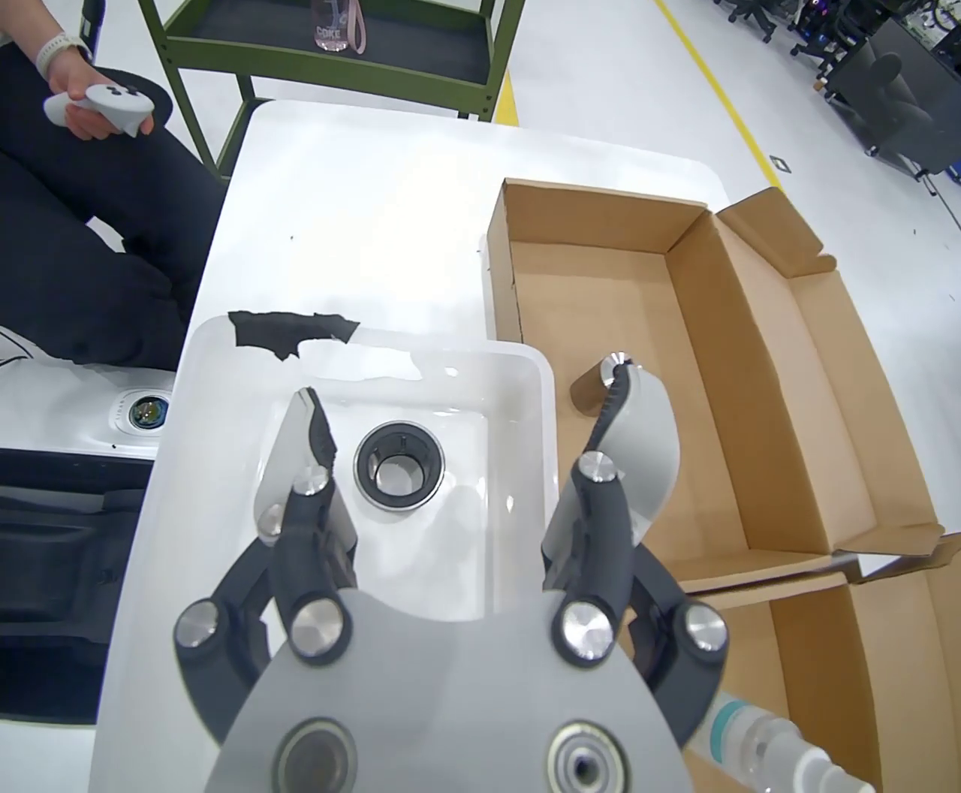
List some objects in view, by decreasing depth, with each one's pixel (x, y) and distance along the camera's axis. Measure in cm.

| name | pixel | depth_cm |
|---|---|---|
| black office chair | [745, 9] | 242.5 |
| green metal cart | [420, 51] | 76.8 |
| pink water bottle | [338, 25] | 69.9 |
| clear plastic bottle | [329, 17] | 68.6 |
| brown cylindrical object | [588, 392] | 28.4 |
| white plastic sink | [472, 551] | 25.5 |
| cardboard box | [796, 450] | 25.4 |
| black tape | [281, 333] | 19.6 |

